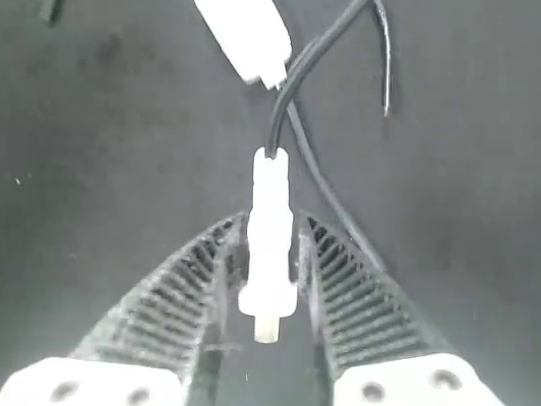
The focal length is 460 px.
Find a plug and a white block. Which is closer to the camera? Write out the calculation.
Plug: at (269, 183), depth ≈ 13.4 cm
White block: at (238, 16), depth ≈ 21.2 cm
Compare the depths: 13.4 < 21.2
Closer: plug
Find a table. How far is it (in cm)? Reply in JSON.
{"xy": [506, 234], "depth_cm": 24.3}
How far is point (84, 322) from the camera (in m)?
0.227
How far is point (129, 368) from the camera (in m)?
0.078
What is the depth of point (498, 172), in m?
0.244
